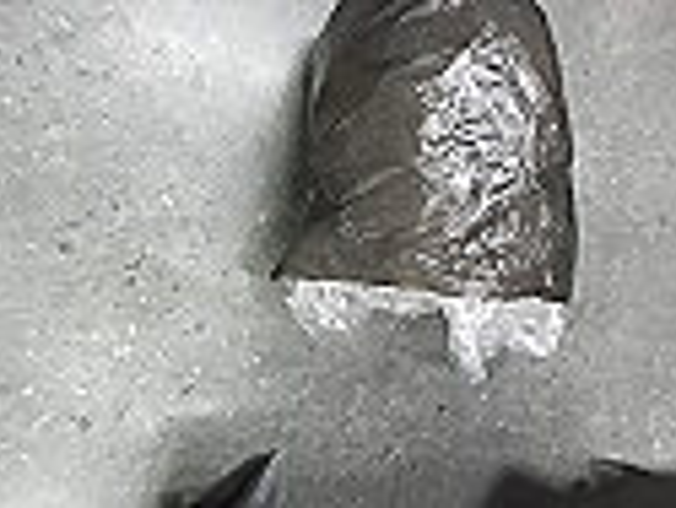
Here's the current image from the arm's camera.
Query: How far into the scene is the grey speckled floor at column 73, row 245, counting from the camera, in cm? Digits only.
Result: 49.5
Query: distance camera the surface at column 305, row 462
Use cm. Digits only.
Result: 58.0
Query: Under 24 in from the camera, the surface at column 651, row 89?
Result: No.
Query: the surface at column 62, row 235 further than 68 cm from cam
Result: No.
